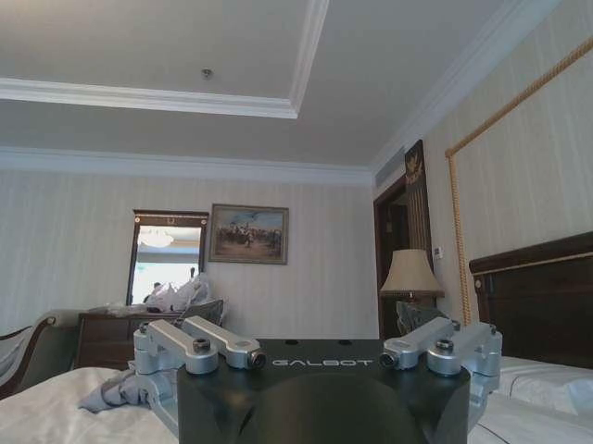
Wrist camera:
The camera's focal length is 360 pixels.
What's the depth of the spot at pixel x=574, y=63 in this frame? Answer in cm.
approx. 155.3 centimeters
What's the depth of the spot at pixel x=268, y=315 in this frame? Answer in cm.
approx. 358.9 centimeters
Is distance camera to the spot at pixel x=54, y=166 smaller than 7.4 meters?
yes
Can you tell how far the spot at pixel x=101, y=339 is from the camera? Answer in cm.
approx. 291.1 centimeters
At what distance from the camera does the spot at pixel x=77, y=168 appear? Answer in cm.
approx. 369.0 centimeters
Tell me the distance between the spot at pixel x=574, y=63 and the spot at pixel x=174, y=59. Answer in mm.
approx. 2304 millimeters
